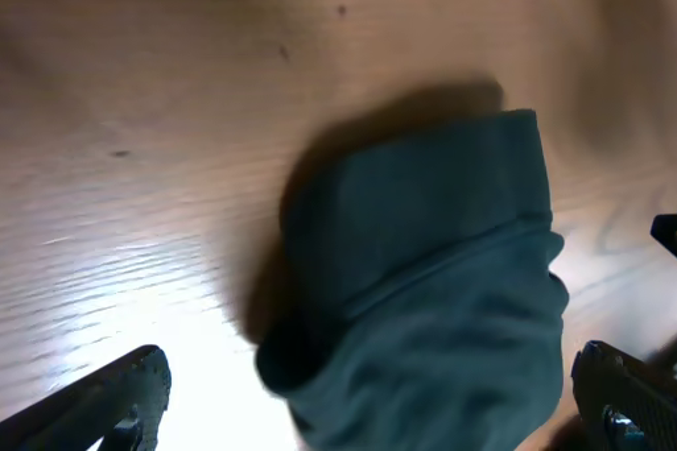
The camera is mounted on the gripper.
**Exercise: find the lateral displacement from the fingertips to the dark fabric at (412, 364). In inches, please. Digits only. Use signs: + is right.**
0.8

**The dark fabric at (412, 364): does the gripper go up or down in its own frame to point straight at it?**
down

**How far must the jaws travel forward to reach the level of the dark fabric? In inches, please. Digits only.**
3.3

